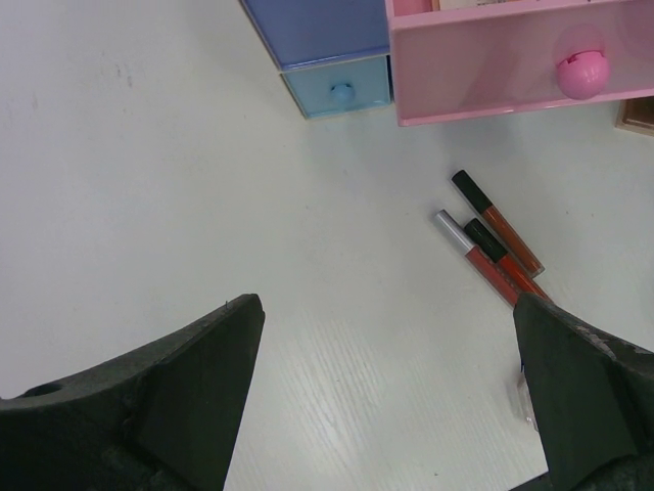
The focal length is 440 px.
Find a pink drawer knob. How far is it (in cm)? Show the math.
Location: (582, 71)
Edge pixels: (579, 53), (588, 99)
Apparent size = sqrt((588 - 579)^2 + (99 - 53)^2) = 47 px
Actual size ≈ 1.7 cm
Distance from the camera = focal length * actual size / apparent size = 440 * 1.7 / 47 = 15.9 cm
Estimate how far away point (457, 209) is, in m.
0.366
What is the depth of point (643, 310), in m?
0.349
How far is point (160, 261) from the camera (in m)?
0.369
